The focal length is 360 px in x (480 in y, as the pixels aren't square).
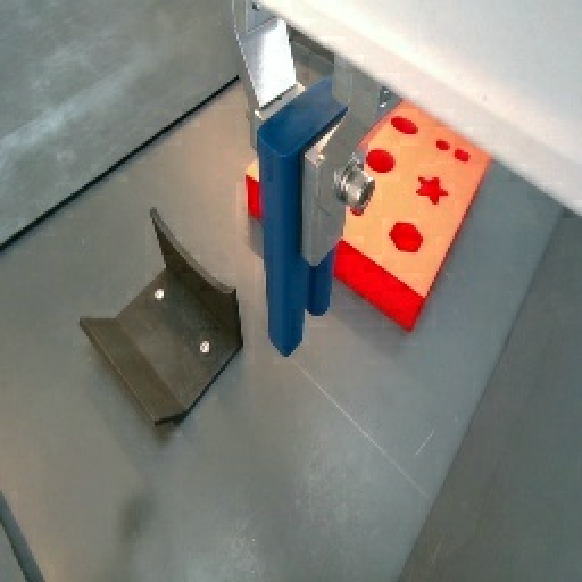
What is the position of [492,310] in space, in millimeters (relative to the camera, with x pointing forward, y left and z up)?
(396, -234, -16)

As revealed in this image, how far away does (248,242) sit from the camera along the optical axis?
43.9cm

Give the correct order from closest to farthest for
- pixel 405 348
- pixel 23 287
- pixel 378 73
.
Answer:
pixel 378 73, pixel 405 348, pixel 23 287

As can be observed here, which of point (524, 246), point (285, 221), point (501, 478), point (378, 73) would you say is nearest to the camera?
point (378, 73)

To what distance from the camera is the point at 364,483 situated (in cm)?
31.3

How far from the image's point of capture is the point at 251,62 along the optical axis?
12.3 cm

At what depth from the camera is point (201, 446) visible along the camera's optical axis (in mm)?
327

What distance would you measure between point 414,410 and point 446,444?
35mm

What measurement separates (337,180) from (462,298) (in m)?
0.346

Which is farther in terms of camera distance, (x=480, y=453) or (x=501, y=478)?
(x=480, y=453)

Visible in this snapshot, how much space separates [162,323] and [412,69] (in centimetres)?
34.7

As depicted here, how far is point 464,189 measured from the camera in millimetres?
410

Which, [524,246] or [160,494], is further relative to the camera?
[524,246]

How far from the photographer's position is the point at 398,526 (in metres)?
0.298

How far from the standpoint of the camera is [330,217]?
127 mm

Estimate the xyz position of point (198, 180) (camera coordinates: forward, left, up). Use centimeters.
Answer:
(48.8, 11.7, 11.4)

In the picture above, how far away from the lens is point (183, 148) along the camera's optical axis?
0.519m

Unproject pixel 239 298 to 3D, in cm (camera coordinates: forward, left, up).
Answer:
(40.1, 5.0, -0.7)

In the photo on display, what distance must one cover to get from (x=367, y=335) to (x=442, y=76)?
1.063 ft

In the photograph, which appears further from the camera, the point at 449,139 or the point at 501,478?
the point at 449,139

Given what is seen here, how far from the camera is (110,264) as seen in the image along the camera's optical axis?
421 millimetres

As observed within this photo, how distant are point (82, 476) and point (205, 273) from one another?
0.571 feet

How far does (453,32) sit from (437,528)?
0.971 feet
